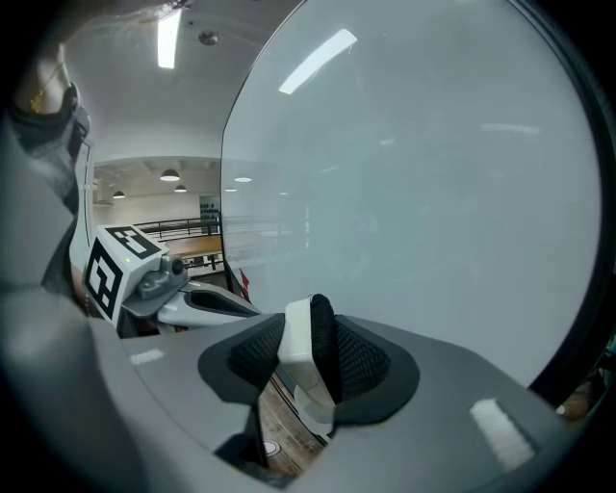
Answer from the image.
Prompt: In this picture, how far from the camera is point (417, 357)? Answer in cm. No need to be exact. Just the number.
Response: 5

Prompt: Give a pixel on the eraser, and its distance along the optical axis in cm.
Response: (300, 351), 9 cm

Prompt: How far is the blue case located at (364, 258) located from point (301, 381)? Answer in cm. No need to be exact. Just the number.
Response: no blue case in this image

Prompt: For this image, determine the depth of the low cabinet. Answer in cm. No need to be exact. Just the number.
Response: no low cabinet visible

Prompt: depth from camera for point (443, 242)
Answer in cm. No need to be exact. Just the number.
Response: 7

